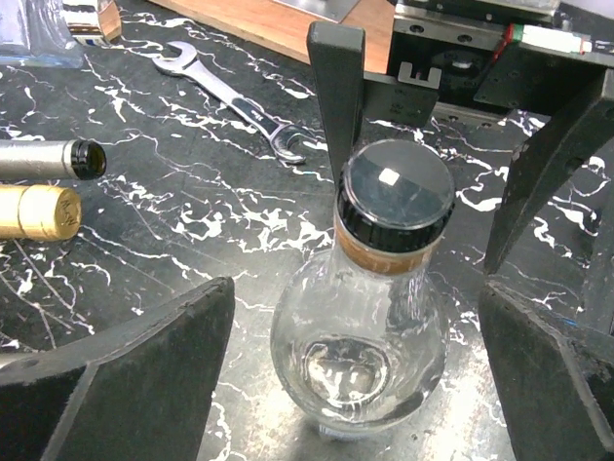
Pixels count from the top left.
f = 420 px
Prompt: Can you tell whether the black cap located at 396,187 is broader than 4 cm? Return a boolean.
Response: false

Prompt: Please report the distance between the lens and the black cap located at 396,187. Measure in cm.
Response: ~9.9 cm

